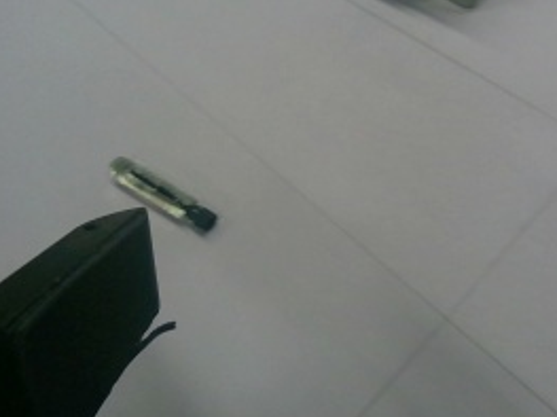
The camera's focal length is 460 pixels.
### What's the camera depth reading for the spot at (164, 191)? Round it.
19 centimetres

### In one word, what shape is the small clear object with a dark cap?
Cylindrical

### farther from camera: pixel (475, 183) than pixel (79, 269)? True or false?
true

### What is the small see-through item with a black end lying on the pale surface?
It looks like a small clear vial or tube with a black cap.

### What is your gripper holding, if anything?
Nothing that can be seen

